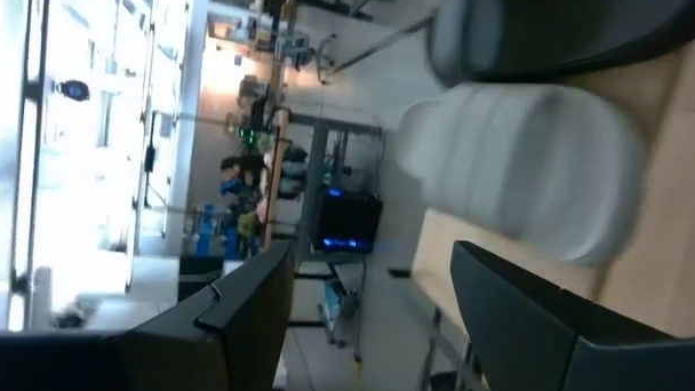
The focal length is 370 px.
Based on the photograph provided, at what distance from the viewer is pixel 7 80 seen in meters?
2.10

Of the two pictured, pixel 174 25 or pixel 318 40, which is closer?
pixel 174 25

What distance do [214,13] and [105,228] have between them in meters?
2.69

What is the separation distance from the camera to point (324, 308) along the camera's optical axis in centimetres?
360.9

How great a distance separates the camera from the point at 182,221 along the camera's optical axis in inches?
167.17

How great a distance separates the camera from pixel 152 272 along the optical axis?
432.6 centimetres

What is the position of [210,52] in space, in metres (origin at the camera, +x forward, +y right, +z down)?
(4.186, -1.557, -1.634)

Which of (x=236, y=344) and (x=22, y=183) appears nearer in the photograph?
(x=236, y=344)

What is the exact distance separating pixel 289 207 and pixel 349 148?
78.2 centimetres

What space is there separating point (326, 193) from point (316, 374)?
158.4 centimetres

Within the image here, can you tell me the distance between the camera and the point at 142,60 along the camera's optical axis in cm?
394.7

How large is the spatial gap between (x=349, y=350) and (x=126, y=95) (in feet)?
11.45

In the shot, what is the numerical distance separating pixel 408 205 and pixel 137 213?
311.6 centimetres

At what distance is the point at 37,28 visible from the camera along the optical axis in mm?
2137

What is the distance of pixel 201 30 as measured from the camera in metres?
4.17

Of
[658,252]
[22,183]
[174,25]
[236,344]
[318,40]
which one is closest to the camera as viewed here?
[236,344]

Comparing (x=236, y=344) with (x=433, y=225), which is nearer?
(x=236, y=344)

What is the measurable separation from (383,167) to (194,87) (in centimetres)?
255.3

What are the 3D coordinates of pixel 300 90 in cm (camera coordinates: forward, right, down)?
(482.8, -62.1, -136.6)

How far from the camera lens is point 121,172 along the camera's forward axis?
398.5 centimetres

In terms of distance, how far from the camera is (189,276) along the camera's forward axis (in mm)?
3001

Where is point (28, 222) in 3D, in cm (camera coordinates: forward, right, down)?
(227.4, -199.3, 16.8)

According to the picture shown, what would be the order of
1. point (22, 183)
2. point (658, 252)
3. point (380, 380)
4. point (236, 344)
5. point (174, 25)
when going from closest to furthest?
1. point (236, 344)
2. point (658, 252)
3. point (22, 183)
4. point (380, 380)
5. point (174, 25)
